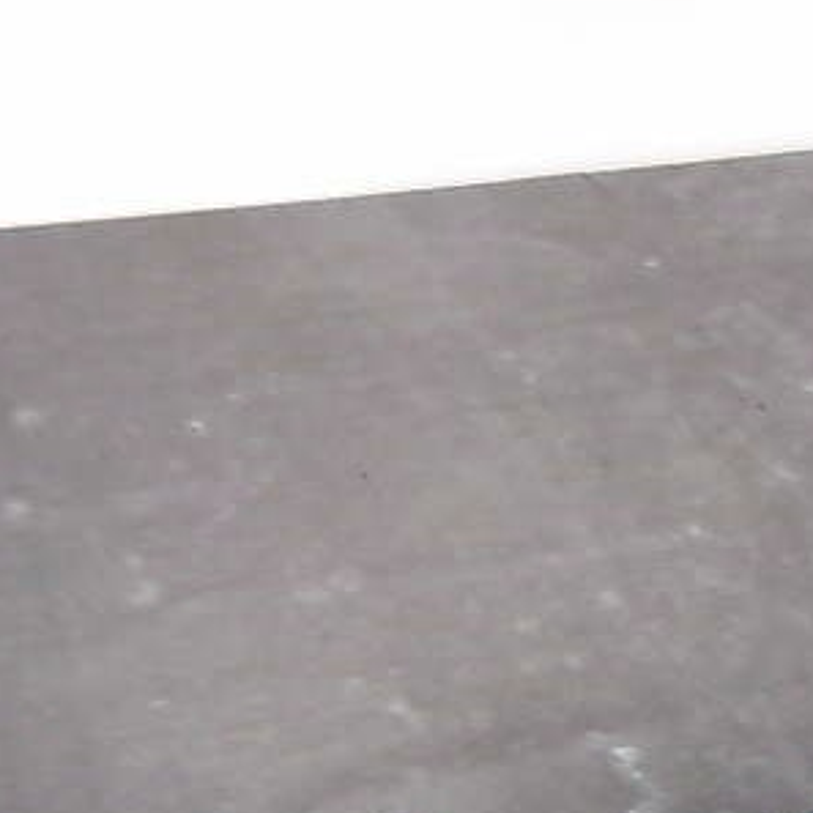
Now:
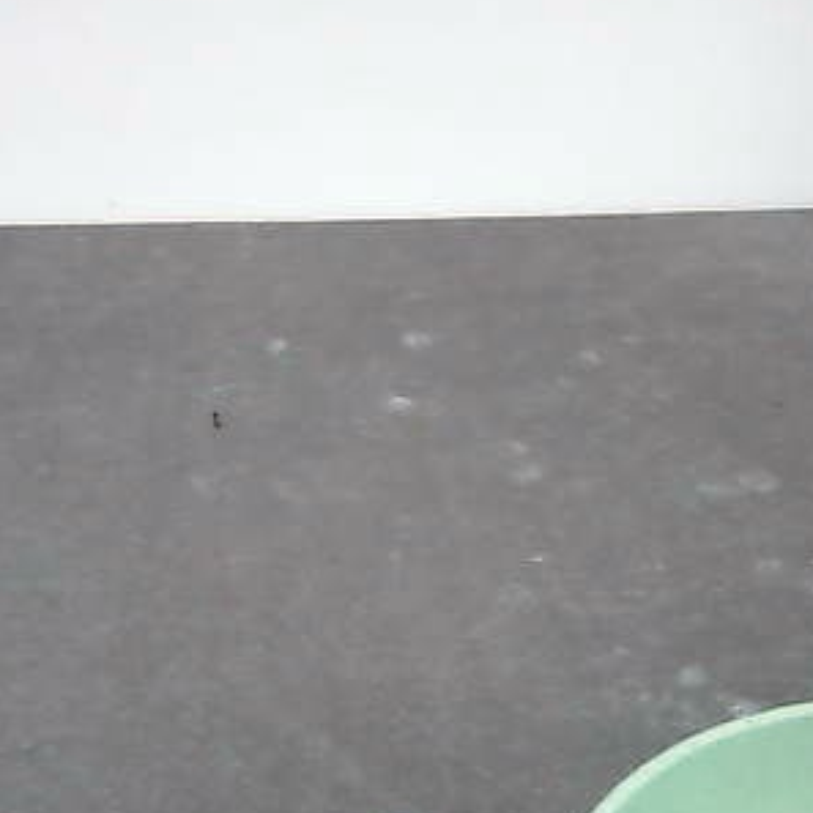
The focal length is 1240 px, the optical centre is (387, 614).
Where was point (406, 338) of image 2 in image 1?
[16, 414]
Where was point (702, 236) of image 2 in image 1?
[300, 239]
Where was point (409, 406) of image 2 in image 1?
[25, 515]
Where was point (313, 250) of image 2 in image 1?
out of view
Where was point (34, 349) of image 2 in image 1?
out of view
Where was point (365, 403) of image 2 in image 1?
out of view
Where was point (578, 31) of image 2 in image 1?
[156, 36]
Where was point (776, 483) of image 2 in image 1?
[361, 580]
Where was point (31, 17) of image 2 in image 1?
out of view
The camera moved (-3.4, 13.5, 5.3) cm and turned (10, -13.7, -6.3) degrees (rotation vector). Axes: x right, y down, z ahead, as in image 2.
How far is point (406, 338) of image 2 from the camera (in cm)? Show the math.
Same point in image 1: (16, 414)
Lens distortion: small
Corrected for the turn = (16, 414) rotated by (-10, 13.7, 6.3) degrees = (337, 615)
Disparity in y = 615 - 338 = 277 px
Pixels from centre = 615 - 614 = 1 px
Depth = (focal length * move down - pixels from centre * move ahead) / disparity = (1240 * 13.5 - 1 * 5.3) / 277 = (16740 - 5.3) / 277 = 16734.7 / 277 = 60.4 cm
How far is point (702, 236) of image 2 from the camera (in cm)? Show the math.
Same point in image 1: (300, 239)
Lens distortion: small
Corrected for the turn = (300, 239) rotated by (-10, 13.7, 6.3) degrees = (626, 471)
Disparity in y = 471 - 236 = 235 px
Pixels from centre = 471 - 614 = -143 px
Depth = (focal length * move down - pixels from centre * move ahead) / disparity = (1240 * 13.5 - (-143) * 5.3) / 235 = (16740 - (-757.9)) / 235 = 17497.9 / 235 = 74.5 cm
